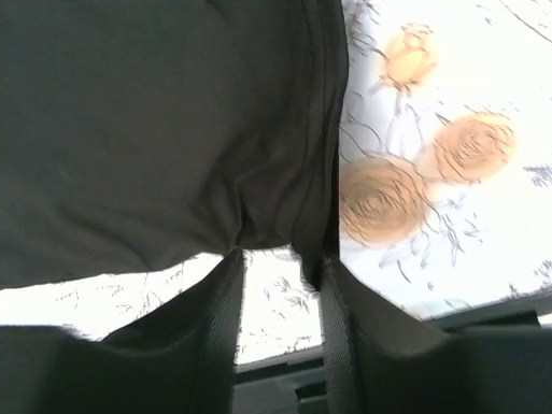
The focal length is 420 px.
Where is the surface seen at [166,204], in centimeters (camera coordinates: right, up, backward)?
(-4.8, 0.1, -18.6)

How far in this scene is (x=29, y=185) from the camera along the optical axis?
198mm

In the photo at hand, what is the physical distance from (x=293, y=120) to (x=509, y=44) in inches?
2.91

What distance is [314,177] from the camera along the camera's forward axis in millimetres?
160

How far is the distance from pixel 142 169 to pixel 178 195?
19 mm

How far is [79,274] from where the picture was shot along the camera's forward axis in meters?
0.222

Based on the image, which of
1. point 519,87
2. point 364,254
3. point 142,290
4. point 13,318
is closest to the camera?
point 519,87

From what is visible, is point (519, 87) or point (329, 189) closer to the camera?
point (519, 87)

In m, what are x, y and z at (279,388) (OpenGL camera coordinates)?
(0.002, -0.103, -0.240)

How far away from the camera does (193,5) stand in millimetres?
144

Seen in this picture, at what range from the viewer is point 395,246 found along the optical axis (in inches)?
6.84

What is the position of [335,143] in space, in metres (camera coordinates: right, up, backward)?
(0.022, 0.023, -0.153)

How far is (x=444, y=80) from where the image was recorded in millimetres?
137

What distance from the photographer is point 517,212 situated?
6.07 inches

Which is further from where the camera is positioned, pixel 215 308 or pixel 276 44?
pixel 276 44

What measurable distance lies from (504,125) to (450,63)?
2.8 centimetres

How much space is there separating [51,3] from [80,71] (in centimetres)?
2.5

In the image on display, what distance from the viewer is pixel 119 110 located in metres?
0.170

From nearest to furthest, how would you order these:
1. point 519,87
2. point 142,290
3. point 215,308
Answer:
point 215,308 → point 519,87 → point 142,290

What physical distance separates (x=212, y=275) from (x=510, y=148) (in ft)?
0.358

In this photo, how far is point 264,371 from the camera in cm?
23.5

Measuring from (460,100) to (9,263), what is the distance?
0.748ft

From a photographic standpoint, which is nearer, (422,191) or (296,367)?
(422,191)
